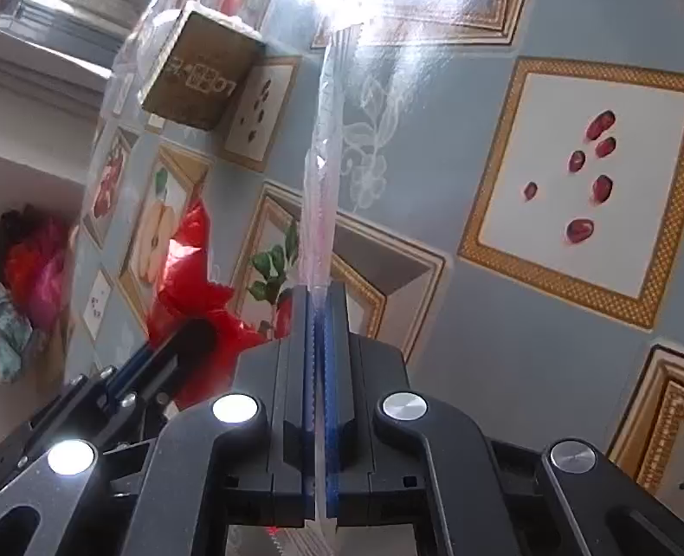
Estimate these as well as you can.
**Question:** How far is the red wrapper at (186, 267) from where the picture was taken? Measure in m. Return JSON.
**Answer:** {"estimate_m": 0.228}

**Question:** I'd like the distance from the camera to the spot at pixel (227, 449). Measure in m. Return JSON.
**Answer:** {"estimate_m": 0.080}

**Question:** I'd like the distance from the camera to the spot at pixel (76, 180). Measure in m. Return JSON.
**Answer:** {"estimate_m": 1.313}

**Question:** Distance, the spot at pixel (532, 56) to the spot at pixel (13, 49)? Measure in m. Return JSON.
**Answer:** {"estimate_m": 1.481}

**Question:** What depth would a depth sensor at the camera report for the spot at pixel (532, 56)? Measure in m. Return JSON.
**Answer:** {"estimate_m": 0.153}

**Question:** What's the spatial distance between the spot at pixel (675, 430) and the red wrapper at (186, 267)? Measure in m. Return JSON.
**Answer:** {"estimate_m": 0.195}

